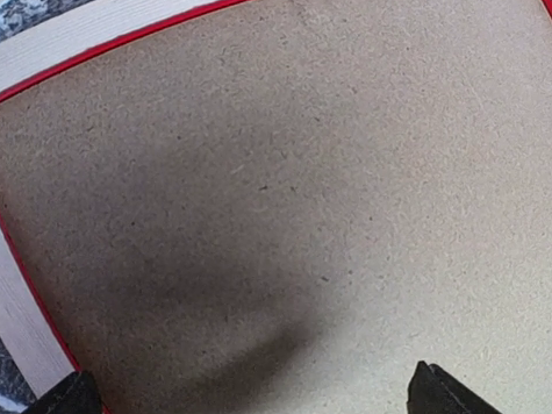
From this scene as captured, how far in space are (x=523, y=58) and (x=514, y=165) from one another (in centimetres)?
6.3

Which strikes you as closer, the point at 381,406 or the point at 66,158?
the point at 66,158

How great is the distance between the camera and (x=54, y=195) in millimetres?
101

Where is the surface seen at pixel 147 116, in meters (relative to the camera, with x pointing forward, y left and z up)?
(0.111, 0.038, 0.026)

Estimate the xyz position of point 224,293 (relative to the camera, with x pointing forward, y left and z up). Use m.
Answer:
(0.116, 0.015, -0.026)

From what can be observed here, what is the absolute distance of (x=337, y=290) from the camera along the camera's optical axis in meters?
0.128

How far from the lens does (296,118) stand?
0.416 ft

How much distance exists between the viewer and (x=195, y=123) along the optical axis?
0.116m

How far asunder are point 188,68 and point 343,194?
64 mm

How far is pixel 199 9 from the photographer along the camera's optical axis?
11.6cm

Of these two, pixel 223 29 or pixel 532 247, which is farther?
pixel 532 247

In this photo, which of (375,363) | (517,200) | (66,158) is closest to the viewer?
(66,158)

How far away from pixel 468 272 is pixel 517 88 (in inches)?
3.81

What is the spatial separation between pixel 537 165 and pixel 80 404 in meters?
0.209

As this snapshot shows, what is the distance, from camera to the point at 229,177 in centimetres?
11.8

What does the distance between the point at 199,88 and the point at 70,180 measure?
1.87 inches

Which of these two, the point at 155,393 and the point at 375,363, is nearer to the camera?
the point at 155,393

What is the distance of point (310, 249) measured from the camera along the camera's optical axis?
0.412 ft

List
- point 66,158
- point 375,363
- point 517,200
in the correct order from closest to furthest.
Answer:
1. point 66,158
2. point 375,363
3. point 517,200

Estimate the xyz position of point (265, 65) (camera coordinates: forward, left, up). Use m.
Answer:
(0.124, 0.003, 0.046)

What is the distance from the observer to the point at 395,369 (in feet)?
0.441

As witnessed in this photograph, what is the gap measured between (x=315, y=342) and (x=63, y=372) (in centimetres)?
7.8

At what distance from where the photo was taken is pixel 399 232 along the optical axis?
13.7 cm
